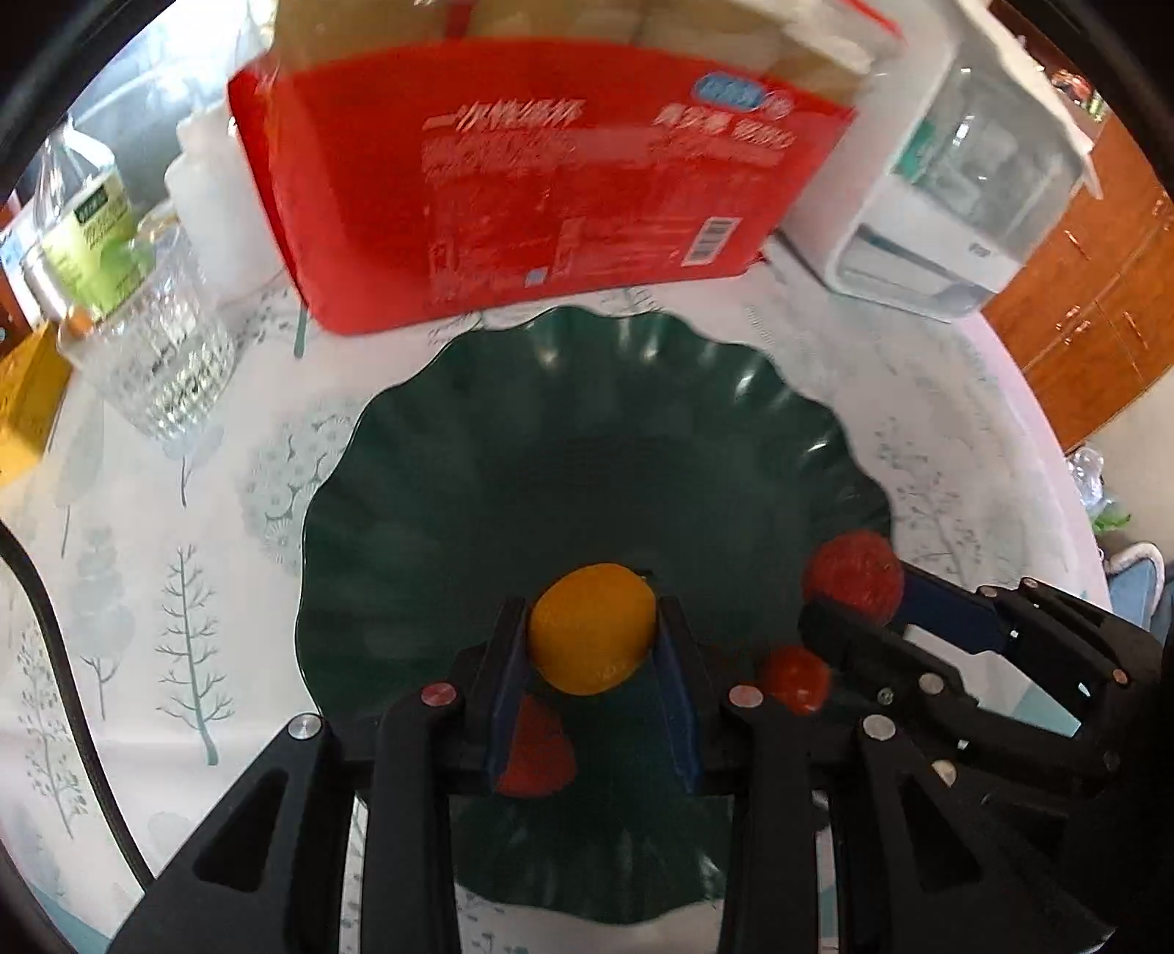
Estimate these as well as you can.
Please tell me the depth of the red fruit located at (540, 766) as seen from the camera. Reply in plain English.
Depth: 110 mm.

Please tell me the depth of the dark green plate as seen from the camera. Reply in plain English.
Depth: 180 mm.

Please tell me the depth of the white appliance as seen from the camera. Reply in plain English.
Depth: 210 mm.

